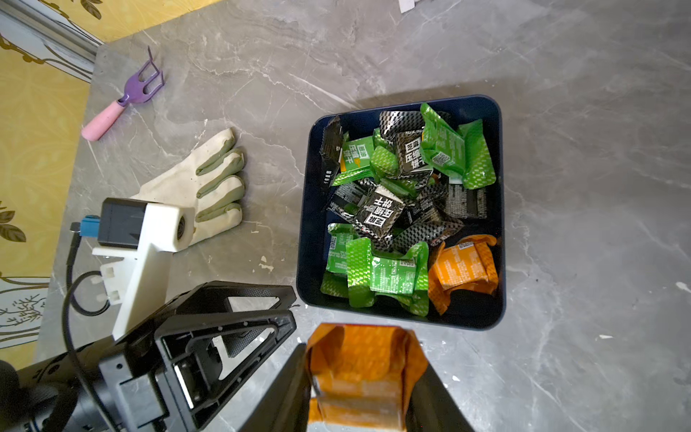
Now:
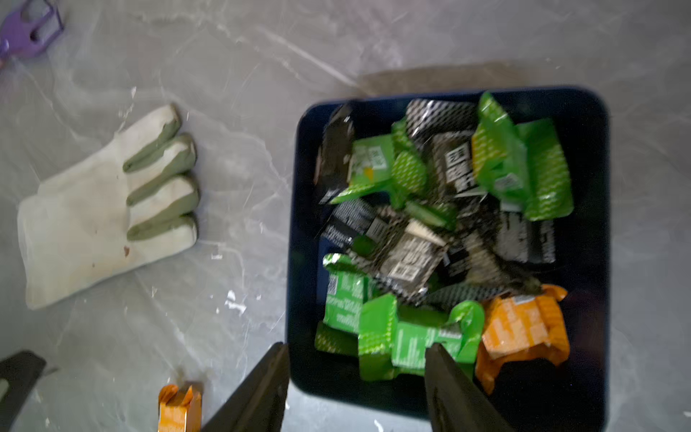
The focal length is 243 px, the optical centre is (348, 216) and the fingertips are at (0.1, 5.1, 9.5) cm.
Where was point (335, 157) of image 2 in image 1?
[330, 148]
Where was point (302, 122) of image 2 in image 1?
[312, 130]
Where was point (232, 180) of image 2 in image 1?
[268, 177]
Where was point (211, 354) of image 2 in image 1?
[248, 303]
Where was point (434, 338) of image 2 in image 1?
[397, 267]
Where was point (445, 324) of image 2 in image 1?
[404, 258]
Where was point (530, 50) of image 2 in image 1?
[473, 75]
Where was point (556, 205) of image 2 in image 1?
[484, 177]
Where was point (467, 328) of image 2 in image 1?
[419, 260]
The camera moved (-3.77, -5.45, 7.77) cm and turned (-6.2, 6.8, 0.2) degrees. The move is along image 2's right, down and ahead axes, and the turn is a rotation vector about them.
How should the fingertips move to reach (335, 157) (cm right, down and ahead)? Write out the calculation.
Match in image 1: (330, 148)
Lens distortion: small, but non-square pixels can throw off triangulation
Depth ≈ 15.6 cm
Right of the camera ≈ -0.9 cm
Down from the camera ≈ -3.5 cm
Offset = (right, down, depth) - fingertips = (-0.9, -3.5, 15.6) - (0.1, 5.1, 9.5) = (-1.0, -8.6, 6.1) cm
Would closing now pinch that exact spot? no
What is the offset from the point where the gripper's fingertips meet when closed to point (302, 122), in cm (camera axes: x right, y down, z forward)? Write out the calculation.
Match in image 1: (312, 130)
Lens distortion: small, but non-square pixels can throw off triangulation
Depth ≈ 17.4 cm
Right of the camera ≈ -3.4 cm
Down from the camera ≈ -6.3 cm
Offset = (right, down, depth) - fingertips = (-3.4, -6.3, 17.4) - (0.1, 5.1, 9.5) = (-3.5, -11.4, 7.9) cm
Would closing now pinch that exact spot? no
